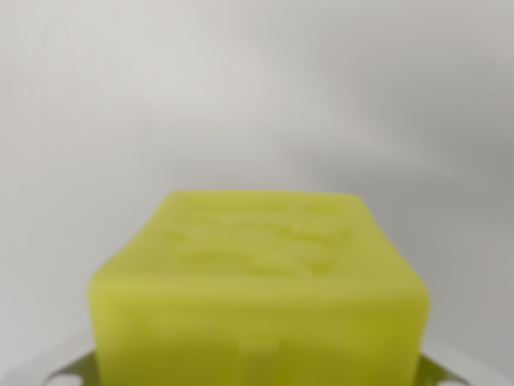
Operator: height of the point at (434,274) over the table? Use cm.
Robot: About 0.0 cm.
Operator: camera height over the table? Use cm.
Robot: About 20.9 cm.
